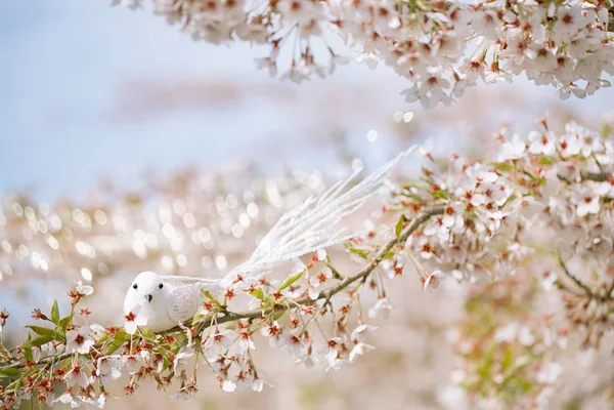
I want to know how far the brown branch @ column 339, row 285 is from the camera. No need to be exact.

The brown branch @ column 339, row 285 sits about 906 mm away.

